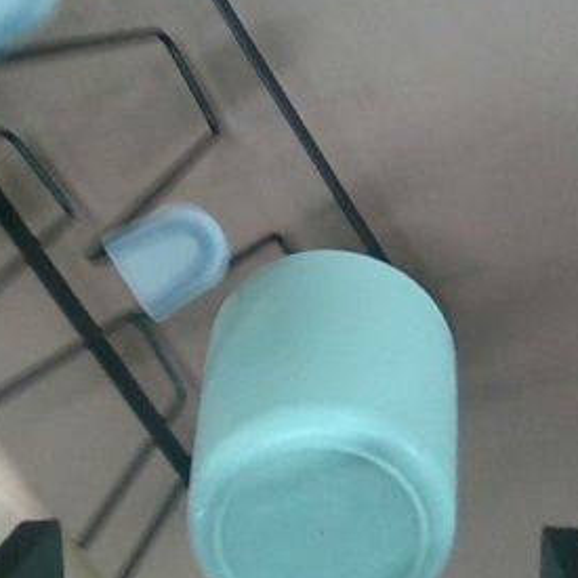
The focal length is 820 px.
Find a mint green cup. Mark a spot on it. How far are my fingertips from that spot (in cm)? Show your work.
Where the fingertips would meet: at (309, 545), depth ~ 16.4 cm
Mint green cup: at (322, 486), depth ~ 18.4 cm
Forward = object depth - fingertip depth = 18.4 - 16.4 = 2.0 cm
Right of the fingertips ~ 0.2 cm
Down from the fingertips ~ -0.6 cm
Distance = sqrt(forward**2 + right**2 + down**2) = sqrt(2.0**2 + 0.2**2 + (-0.6)**2) = 2.1 cm
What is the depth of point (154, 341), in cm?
35.2
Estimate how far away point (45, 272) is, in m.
0.352
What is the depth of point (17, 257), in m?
0.352
